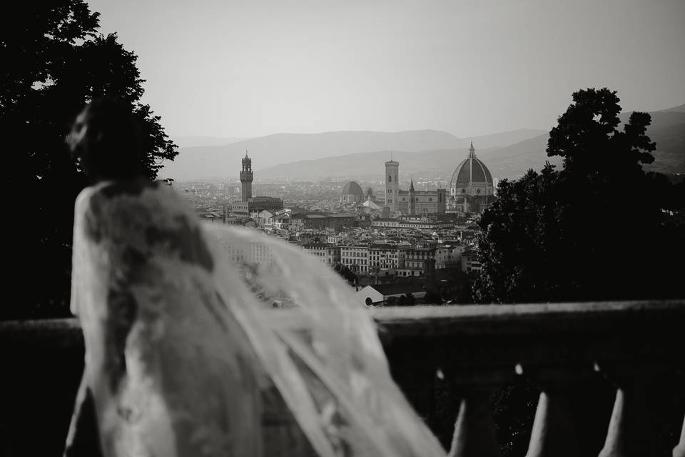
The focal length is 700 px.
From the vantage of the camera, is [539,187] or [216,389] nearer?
[216,389]

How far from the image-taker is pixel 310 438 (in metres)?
1.89

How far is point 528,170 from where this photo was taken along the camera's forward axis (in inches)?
676

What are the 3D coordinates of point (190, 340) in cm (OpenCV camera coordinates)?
(-38, 28, 173)

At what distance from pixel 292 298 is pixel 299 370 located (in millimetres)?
271

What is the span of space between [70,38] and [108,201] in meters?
10.7

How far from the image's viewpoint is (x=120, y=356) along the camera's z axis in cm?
172

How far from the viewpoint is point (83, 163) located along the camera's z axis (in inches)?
70.7

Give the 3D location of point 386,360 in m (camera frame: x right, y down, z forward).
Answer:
(0.13, 0.39, 2.08)

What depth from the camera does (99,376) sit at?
68.2 inches

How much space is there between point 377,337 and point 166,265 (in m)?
0.69

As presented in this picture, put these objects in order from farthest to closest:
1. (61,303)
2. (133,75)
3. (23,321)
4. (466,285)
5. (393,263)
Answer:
(393,263) → (466,285) → (133,75) → (61,303) → (23,321)

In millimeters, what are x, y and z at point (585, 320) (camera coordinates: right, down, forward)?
(787, 297, 2279)

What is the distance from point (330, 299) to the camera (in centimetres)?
212

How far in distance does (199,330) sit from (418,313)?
0.76m

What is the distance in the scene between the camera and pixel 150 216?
1752 millimetres

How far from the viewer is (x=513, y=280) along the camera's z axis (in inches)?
573

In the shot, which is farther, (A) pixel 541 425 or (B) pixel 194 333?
(A) pixel 541 425

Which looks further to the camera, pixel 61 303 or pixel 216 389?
pixel 61 303

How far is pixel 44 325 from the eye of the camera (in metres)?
2.09

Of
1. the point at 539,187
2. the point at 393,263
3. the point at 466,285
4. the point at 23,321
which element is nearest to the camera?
the point at 23,321

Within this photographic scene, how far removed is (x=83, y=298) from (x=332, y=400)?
72 centimetres

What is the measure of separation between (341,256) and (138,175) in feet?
232
